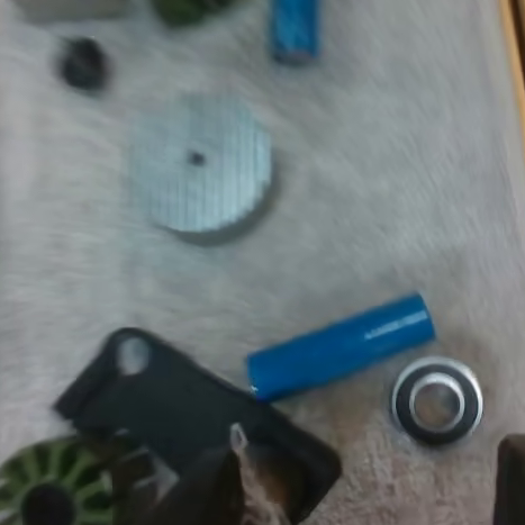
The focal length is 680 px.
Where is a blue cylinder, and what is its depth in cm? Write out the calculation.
Position in the image: (319, 356)
Edges: (251, 382), (430, 316)
Size in pixels = sqrt((430 - 251)**2 + (382 - 316)**2) = 191 px
True size ~ 6.2 cm
Distance from the camera = focal length * true size / size in pixels = 680 * 6.2 / 191 = 22.1 cm
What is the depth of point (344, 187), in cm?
24.4
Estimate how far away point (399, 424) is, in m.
0.227
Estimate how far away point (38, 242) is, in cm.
24.4
